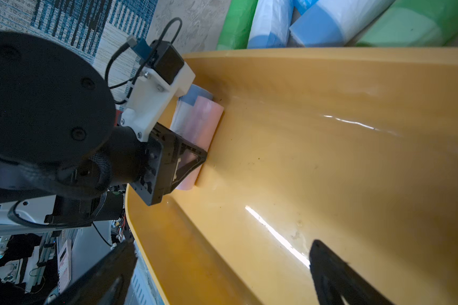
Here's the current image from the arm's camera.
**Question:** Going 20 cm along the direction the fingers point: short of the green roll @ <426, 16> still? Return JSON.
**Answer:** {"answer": false}

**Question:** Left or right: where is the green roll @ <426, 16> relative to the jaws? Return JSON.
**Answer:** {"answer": "right"}

